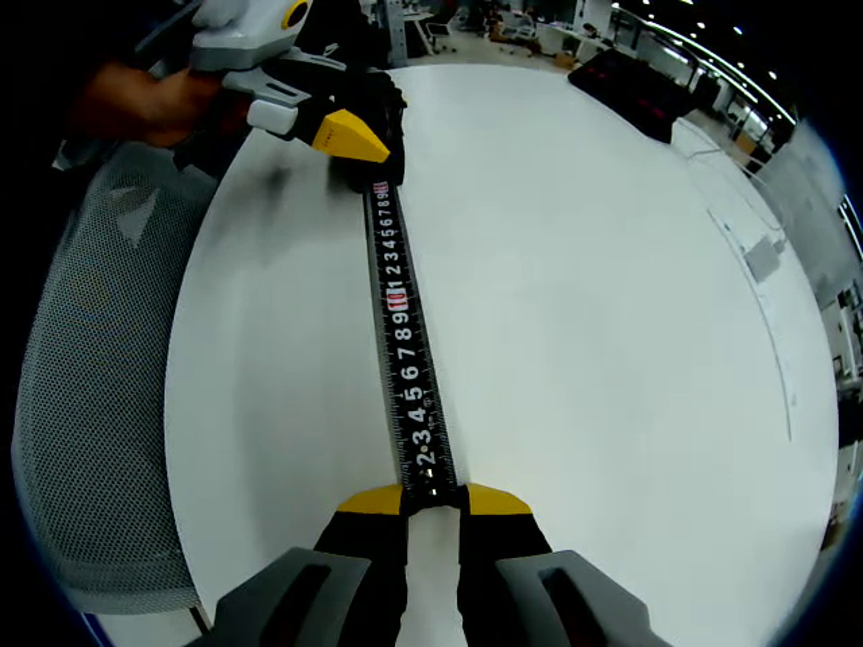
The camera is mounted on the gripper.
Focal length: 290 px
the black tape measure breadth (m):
0.022
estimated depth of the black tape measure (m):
0.119
